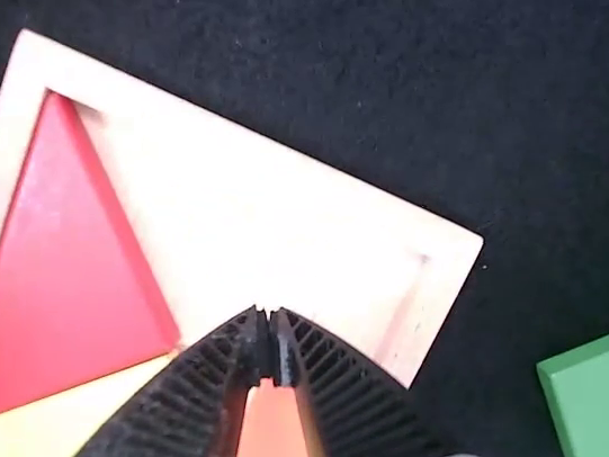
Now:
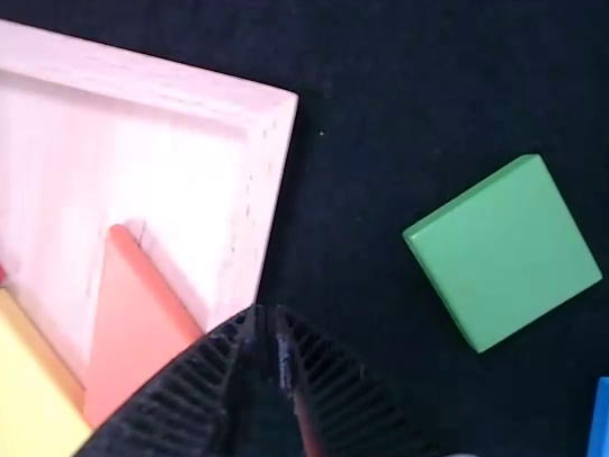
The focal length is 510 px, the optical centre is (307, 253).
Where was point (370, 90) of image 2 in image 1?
[539, 241]
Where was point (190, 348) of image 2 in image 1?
on the gripper
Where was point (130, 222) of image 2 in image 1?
[307, 311]
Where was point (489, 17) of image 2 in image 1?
out of view
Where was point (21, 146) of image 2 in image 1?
[231, 232]
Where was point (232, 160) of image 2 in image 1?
[409, 277]
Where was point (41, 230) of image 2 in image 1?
[227, 304]
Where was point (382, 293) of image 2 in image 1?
[505, 409]
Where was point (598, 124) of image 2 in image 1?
out of view
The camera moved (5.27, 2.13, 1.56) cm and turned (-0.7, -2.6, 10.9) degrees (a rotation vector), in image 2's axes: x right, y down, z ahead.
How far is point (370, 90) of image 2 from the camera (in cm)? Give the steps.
Same point in image 1: (539, 241)
Lens distortion: small
Without the rotation = (539, 241) rotated by (0.7, 2.6, -10.9) degrees = (560, 188)
Parallax in x = 560 - 370 = 190 px
Pixels from centre = 560 - 307 = 253 px
Depth = (focal length * move right - pixels from centre * move ahead) / parallax = (510 * 5.27 - 253 * 1.56) / 190 = (2687.7 - 394.68) / 190 = 2293.02 / 190 = 12.1 cm
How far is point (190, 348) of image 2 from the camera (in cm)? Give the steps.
Same point in image 1: it moves with the camera, so can't triangulate
Depth ~ 10.7 cm
